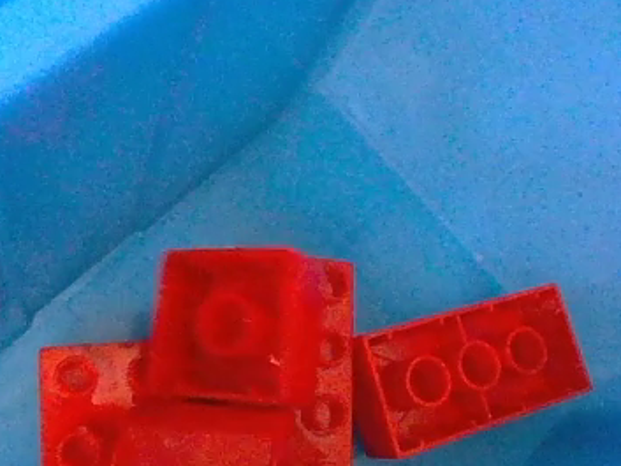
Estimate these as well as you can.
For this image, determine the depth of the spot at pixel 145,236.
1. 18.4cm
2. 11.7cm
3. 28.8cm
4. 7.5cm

1. 18.4cm

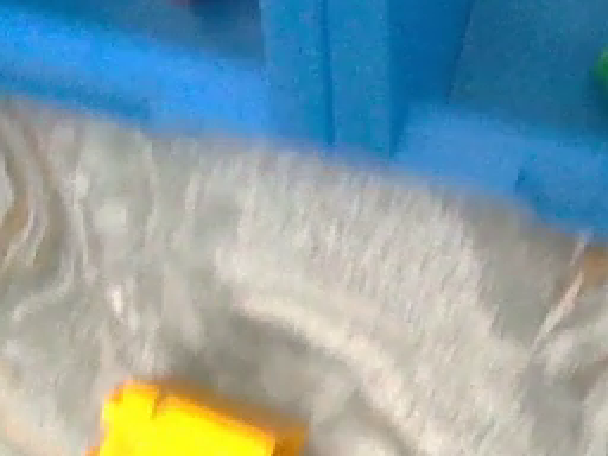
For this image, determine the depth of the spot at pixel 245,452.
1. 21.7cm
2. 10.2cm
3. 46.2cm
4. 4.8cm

1. 21.7cm

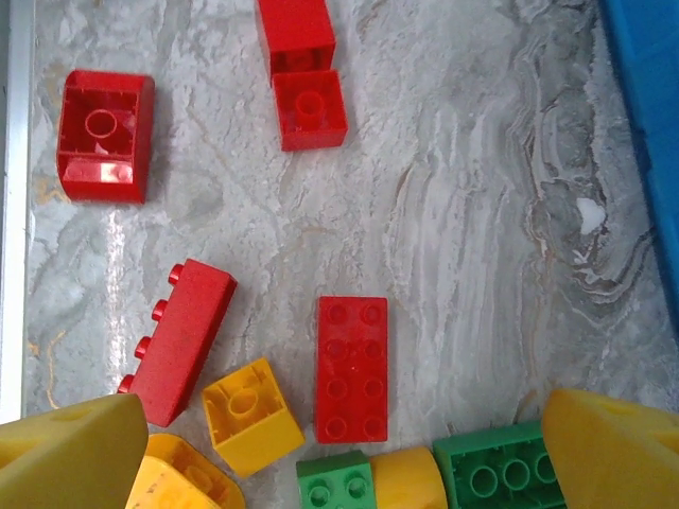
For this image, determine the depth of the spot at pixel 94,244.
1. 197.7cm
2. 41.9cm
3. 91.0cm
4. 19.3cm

4. 19.3cm

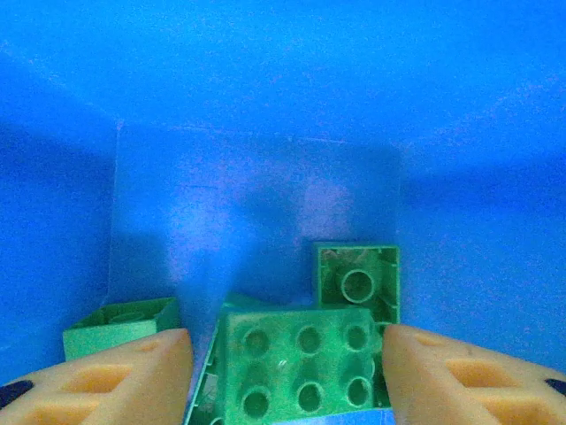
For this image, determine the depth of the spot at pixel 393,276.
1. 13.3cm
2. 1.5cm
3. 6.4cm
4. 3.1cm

1. 13.3cm

